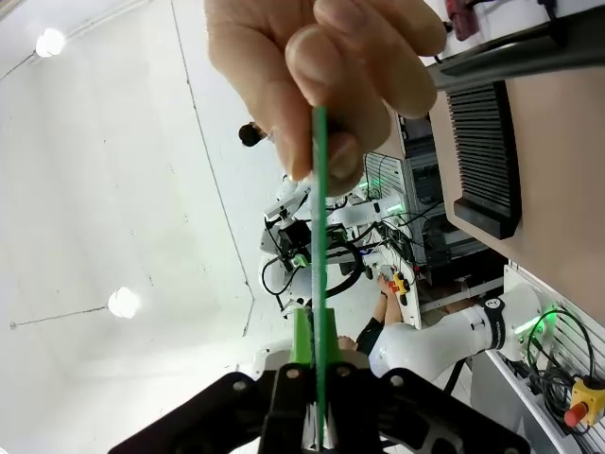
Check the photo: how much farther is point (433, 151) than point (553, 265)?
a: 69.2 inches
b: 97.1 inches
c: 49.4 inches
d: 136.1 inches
c

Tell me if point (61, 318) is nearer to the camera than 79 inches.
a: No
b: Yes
a

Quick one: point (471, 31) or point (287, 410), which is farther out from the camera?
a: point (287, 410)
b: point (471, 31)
b

